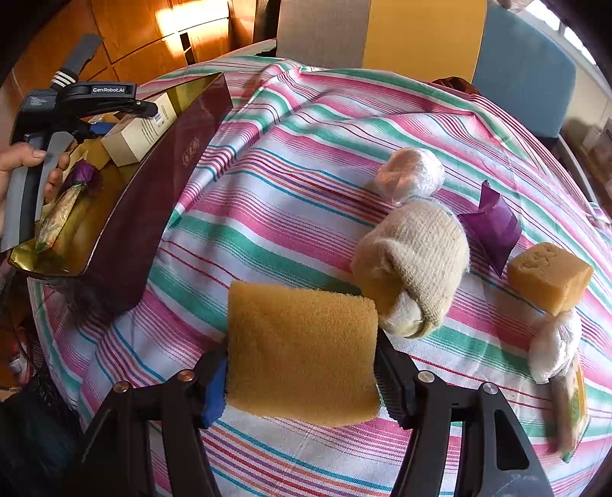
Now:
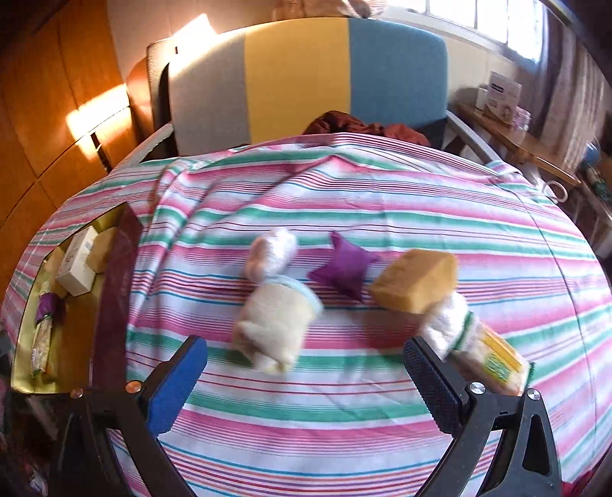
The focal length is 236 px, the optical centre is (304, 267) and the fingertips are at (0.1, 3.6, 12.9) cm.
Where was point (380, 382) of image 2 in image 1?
[492, 383]
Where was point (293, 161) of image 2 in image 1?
[432, 98]
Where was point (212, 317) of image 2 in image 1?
[316, 225]
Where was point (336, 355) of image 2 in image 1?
[463, 332]
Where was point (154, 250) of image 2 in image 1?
[243, 128]
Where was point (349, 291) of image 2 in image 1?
[494, 257]
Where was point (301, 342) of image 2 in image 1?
[452, 299]
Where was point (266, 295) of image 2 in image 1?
[424, 214]
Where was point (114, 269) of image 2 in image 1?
[182, 138]
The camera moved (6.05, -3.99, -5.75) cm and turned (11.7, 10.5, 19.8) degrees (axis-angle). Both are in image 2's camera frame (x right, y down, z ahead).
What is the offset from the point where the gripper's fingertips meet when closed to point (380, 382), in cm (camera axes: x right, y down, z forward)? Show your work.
Same point in image 1: (492, 383)
Lens distortion: too large to triangulate
Depth by eye ≈ 16.6 cm
Right of the camera ≈ 6.1 cm
Down from the camera ≈ 9.2 cm
Offset = (right, down, depth) - fingertips = (6.1, 9.2, 16.6) - (0.1, 3.6, 12.9) = (6.0, 5.6, 3.7) cm
Would closing now pinch that exact spot? no
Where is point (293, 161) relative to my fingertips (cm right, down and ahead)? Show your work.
Same point in image 1: (432, 98)
Lens distortion: too large to triangulate
Depth by eye ≈ 31.9 cm
Right of the camera ≈ -1.6 cm
Down from the camera ≈ -15.5 cm
Offset = (right, down, depth) - fingertips = (-1.6, -15.5, 31.9) - (0.1, 3.6, 12.9) = (-1.7, -19.1, 19.0) cm
Would closing now pinch that exact spot? no
